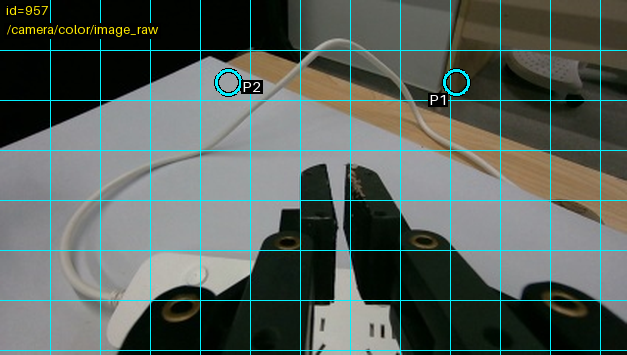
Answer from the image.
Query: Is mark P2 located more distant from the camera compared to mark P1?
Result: no
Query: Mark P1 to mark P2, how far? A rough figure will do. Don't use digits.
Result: one thousand three hundred forty-two millimetres
